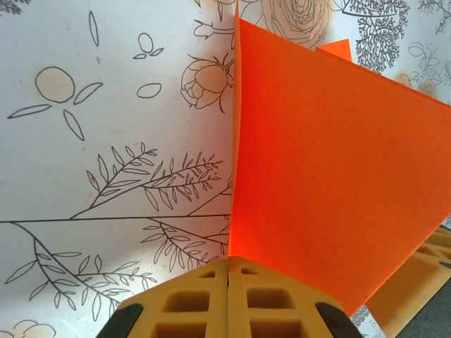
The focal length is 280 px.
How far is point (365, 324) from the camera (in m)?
0.235
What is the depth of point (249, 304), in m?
0.072
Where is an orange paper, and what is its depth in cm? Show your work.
Position in the image: (343, 169)
Edges: (239, 139), (436, 226)
Span in the image = √((436 - 239)² + (226 - 139)²) = 215 px
Actual span ≈ 7.3 cm
Distance from the camera = focal length × actual span / span in the image = 280 × 7.3 / 215 = 9.5 cm
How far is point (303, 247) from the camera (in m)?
0.108
